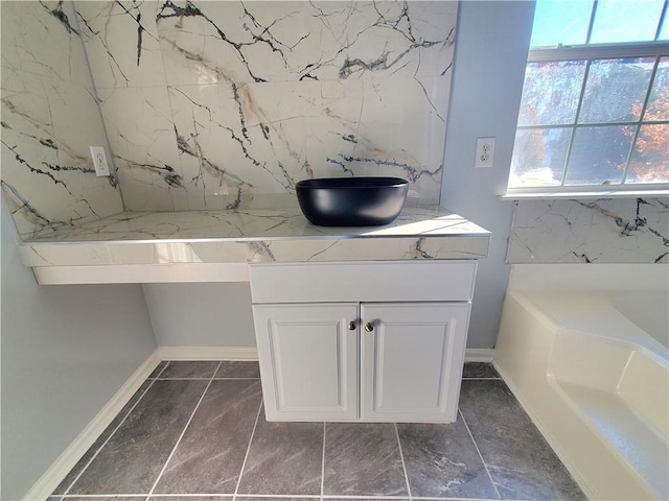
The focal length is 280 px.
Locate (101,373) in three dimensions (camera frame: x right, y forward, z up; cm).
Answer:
(-100, 121, -53)

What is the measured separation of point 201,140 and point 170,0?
0.50m

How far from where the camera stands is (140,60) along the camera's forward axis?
114 cm

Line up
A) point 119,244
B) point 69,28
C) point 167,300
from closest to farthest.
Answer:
point 119,244 < point 69,28 < point 167,300

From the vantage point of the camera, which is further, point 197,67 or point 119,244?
point 197,67

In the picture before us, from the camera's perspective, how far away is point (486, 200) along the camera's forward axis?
4.17 feet

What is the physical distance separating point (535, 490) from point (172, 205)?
1.79 m

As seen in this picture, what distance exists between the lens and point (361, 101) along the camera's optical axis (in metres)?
1.17

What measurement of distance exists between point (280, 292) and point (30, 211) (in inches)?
34.4

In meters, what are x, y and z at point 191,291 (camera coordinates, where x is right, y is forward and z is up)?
(-0.74, 1.46, -0.21)

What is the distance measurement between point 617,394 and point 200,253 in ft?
5.24

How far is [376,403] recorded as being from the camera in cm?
106

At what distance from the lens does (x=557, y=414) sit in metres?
1.05

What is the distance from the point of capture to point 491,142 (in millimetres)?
1195

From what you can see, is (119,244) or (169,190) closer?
(119,244)

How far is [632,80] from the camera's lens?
3.78ft

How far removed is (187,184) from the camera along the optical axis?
51.0 inches

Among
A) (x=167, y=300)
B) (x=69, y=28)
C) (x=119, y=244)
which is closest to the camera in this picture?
(x=119, y=244)

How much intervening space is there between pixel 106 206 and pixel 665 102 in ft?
7.86

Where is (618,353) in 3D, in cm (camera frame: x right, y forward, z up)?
(106, 105, -38)

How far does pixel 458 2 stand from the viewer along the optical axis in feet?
3.47

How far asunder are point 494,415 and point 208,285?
145 cm
